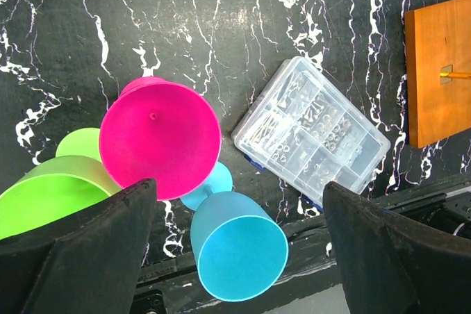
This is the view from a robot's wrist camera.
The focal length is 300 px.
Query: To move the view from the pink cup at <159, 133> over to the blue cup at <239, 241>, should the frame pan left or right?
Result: right
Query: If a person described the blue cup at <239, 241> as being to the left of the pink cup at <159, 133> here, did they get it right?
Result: no
